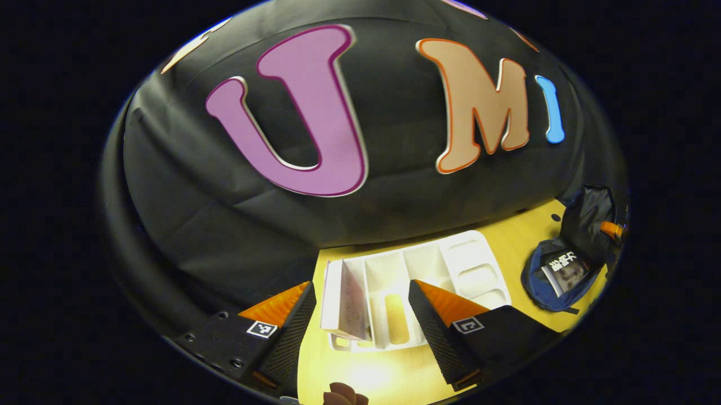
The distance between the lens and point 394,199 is 0.412 m.
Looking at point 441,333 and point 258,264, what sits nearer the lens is point 441,333.
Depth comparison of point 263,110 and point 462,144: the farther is point 462,144.
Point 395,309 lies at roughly 0.392 m from the camera.
